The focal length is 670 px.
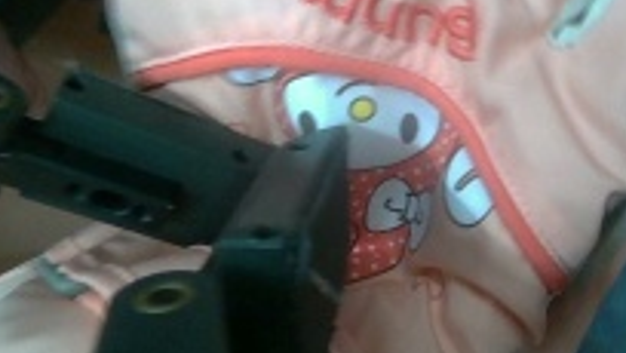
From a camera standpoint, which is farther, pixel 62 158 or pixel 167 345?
pixel 62 158

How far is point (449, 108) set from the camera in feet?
0.33

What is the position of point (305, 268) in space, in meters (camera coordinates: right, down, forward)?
(-0.001, 0.010, 0.076)

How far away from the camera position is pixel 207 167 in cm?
8.8

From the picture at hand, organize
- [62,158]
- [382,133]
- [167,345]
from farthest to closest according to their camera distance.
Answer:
[382,133] > [62,158] > [167,345]

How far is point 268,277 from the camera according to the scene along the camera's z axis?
7.3 centimetres

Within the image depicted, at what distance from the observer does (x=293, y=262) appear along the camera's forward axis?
73 millimetres

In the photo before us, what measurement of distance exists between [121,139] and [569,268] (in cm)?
6.6

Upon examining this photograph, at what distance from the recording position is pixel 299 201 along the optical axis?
8.1 centimetres

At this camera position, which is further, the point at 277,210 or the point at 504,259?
the point at 504,259

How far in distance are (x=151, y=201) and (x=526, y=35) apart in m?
0.06

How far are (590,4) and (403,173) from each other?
0.04m

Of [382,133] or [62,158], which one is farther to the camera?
[382,133]

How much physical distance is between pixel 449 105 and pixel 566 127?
0.059ft

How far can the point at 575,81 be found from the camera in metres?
0.09

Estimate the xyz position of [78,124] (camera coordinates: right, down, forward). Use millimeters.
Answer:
(-27, -6, 85)

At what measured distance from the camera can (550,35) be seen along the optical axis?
3.75 inches

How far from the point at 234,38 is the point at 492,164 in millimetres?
54

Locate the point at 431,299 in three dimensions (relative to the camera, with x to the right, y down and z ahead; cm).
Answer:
(2.0, 2.0, 11.0)

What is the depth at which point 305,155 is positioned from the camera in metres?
0.09

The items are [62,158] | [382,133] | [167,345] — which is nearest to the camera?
[167,345]

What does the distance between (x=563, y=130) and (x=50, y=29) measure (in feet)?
0.47

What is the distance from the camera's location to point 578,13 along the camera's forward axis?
94 millimetres
